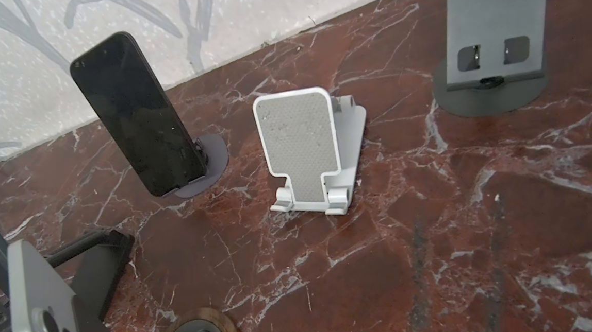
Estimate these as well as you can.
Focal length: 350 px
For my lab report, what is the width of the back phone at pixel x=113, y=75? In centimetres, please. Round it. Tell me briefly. Maybe 7 cm.
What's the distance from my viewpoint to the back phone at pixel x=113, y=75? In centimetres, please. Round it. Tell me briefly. Maybe 32 cm.
